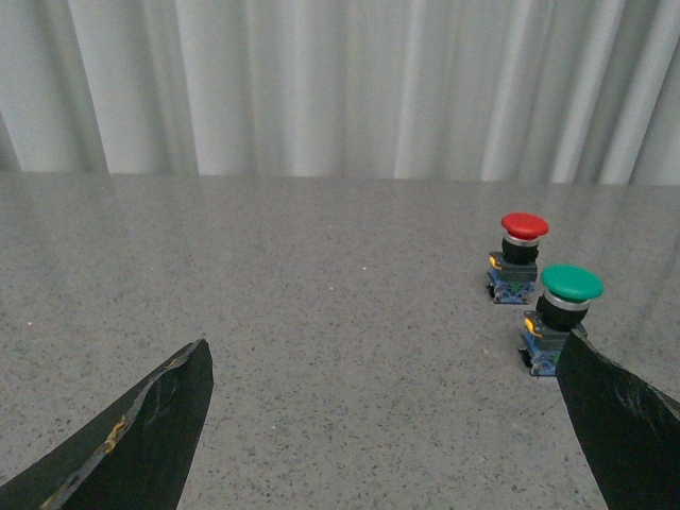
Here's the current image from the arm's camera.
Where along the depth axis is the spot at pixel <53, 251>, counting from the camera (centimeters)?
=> It's about 46.3 cm away.
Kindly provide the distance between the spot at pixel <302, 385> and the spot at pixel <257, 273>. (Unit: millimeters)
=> Estimated: 159 mm.
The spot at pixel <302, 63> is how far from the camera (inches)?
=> Close to 23.7 in.
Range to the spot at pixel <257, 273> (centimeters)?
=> Approximately 42.1 cm.
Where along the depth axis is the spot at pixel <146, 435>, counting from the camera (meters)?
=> Looks like 0.071 m.
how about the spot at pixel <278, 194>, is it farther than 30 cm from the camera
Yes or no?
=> Yes.
